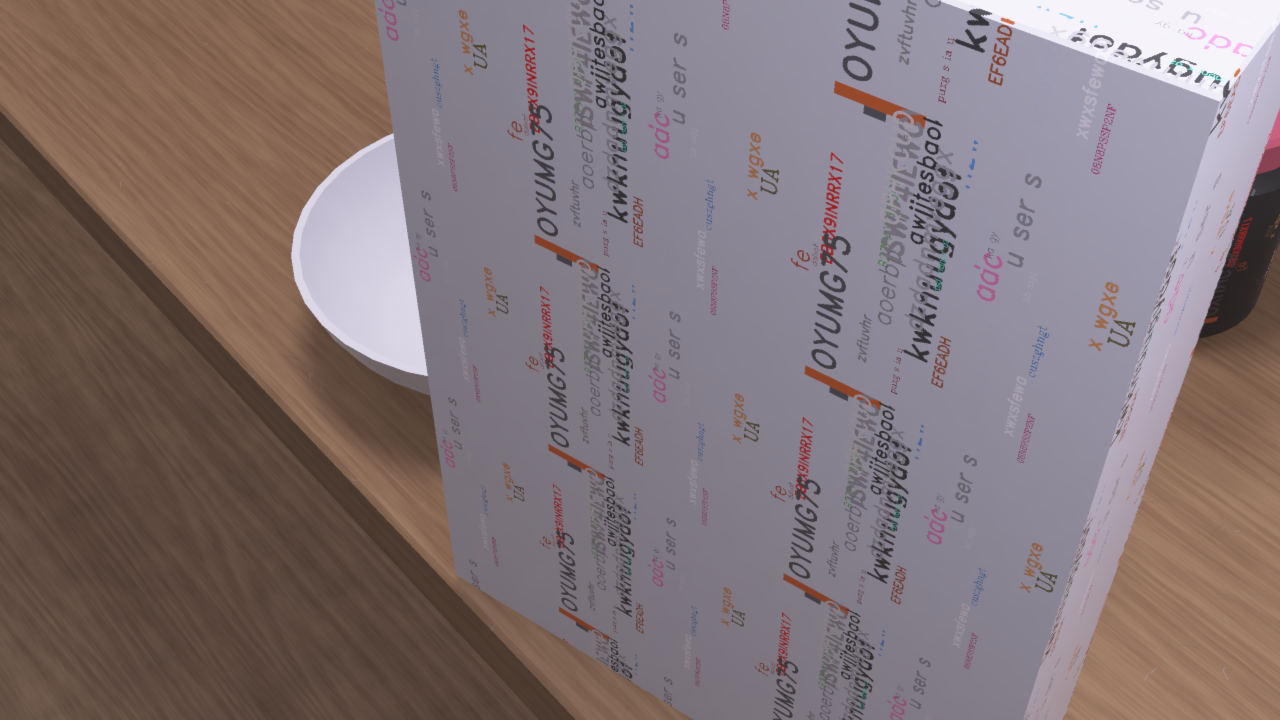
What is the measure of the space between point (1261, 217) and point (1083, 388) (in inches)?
11.65

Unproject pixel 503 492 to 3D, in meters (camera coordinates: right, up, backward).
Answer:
(-0.042, -0.041, -0.486)

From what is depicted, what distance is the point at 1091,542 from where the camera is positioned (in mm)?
361

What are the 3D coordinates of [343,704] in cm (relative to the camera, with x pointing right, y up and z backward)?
(-29.0, -33.7, -154.3)

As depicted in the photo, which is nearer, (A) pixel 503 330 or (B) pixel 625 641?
(A) pixel 503 330

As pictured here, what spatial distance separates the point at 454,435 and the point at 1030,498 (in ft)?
0.649

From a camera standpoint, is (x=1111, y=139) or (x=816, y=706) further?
(x=816, y=706)

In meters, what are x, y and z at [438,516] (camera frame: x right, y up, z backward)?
(-0.072, -0.056, -0.560)

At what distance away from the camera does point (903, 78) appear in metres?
0.297

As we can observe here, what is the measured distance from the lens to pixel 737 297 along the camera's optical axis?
1.193ft

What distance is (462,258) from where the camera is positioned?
422 mm

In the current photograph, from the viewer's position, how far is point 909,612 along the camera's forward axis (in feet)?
1.303

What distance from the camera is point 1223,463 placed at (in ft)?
1.890

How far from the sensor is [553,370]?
1.404 ft

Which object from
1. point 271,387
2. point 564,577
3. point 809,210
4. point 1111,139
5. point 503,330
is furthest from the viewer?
point 271,387

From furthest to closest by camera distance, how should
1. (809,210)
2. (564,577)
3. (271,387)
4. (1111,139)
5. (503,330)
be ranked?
(271,387), (564,577), (503,330), (809,210), (1111,139)

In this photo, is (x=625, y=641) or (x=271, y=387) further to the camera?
(x=271, y=387)

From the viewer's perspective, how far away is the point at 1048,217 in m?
0.296

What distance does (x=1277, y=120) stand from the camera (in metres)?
0.560

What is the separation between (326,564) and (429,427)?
1118mm

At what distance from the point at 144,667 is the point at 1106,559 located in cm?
134.8

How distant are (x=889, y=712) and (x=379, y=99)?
0.418 meters
